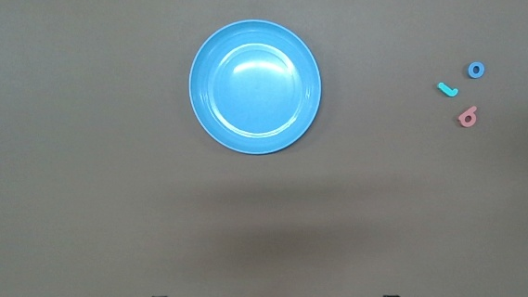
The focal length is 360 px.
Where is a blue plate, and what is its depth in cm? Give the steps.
Location: (254, 74)
Opposite edges: (208, 39), (302, 134)
Size in pixels = √((302 − 208)² + (134 − 39)²) = 134 px
True size ≈ 19.9 cm
Distance from the camera = focal length × true size / size in pixels = 360 × 19.9 / 134 = 53.5 cm
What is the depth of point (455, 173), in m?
0.59
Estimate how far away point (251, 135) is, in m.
0.57
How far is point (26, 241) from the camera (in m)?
0.60
